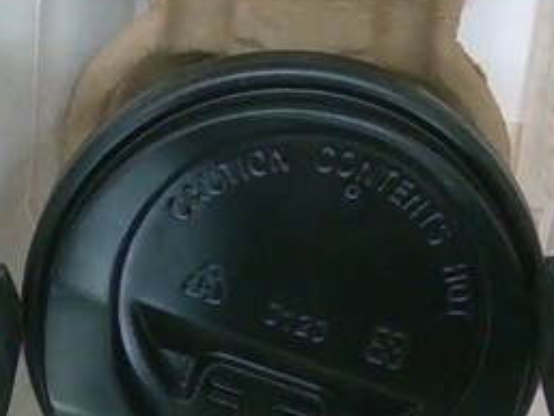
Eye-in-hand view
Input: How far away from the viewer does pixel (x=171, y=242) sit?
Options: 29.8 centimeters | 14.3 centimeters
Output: 14.3 centimeters
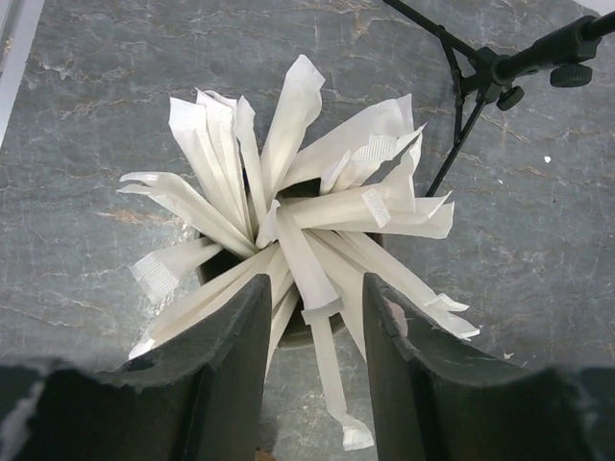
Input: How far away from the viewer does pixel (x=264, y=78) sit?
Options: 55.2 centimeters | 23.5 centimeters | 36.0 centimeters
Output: 36.0 centimeters
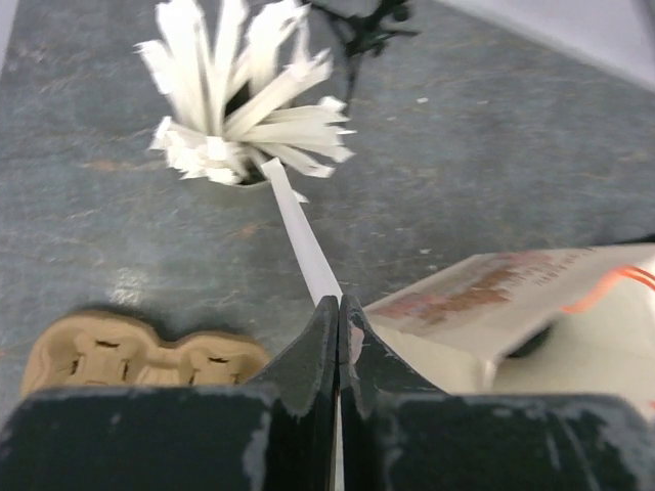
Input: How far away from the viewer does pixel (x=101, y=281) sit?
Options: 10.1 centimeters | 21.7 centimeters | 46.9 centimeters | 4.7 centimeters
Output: 46.9 centimeters
